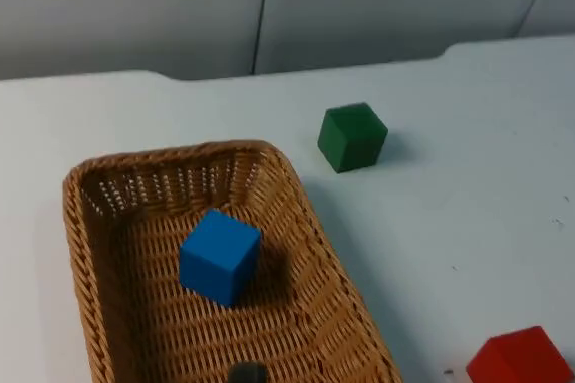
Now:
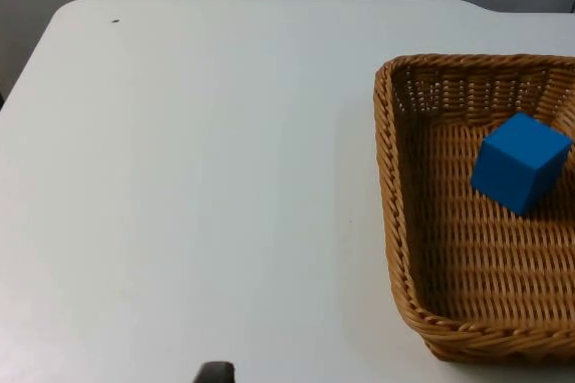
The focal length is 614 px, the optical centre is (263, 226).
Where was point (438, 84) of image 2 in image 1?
[132, 181]
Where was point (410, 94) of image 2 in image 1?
[106, 195]
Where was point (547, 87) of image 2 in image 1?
[235, 170]
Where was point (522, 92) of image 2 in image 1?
[213, 177]
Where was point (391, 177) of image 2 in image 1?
[92, 311]
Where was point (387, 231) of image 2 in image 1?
[94, 378]
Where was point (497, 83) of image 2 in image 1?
[188, 173]
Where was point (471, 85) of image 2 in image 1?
[164, 178]
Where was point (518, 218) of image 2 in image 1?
[227, 309]
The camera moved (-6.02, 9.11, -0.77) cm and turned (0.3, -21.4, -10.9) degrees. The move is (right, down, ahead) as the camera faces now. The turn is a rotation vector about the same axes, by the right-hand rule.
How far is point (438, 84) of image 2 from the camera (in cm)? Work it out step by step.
In image 1: (132, 181)
Lens distortion: small
With the camera's turn undone = (132, 181) rotated by (-0.3, 21.4, 10.9) degrees = (373, 183)
Disparity in y = 183 - 84 = 99 px
Pixels from centre = 183 - 226 = -43 px
Depth = (focal length * move down - pixels from centre * move ahead) / disparity = (614 * 9.11 - (-43) * (-0.77)) / 99 = (5593.54 - 33.11) / 99 = 5560.43 / 99 = 56.2 cm
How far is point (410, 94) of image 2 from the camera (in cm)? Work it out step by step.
In image 1: (106, 195)
Lens distortion: small
With the camera's turn undone = (106, 195) rotated by (-0.3, 21.4, 10.9) degrees = (346, 192)
Disparity in y = 192 - 94 = 98 px
Pixels from centre = 192 - 226 = -34 px
Depth = (focal length * move down - pixels from centre * move ahead) / disparity = (614 * 9.11 - (-34) * (-0.77)) / 98 = (5593.54 - 26.18) / 98 = 5567.36 / 98 = 56.8 cm
